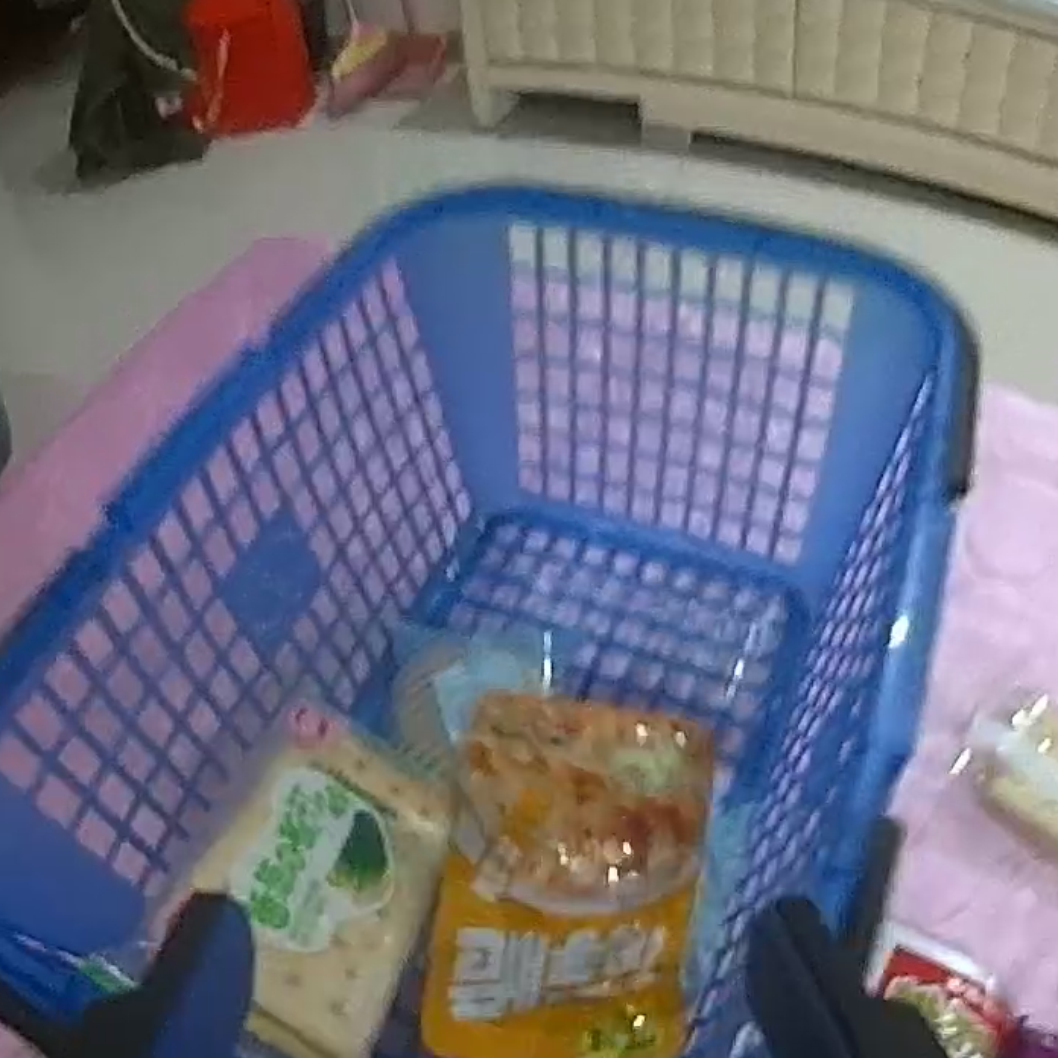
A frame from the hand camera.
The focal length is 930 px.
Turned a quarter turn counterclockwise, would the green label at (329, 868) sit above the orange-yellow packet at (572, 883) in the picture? No
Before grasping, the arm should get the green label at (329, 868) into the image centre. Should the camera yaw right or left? Left
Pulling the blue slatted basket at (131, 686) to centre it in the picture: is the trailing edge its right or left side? Left
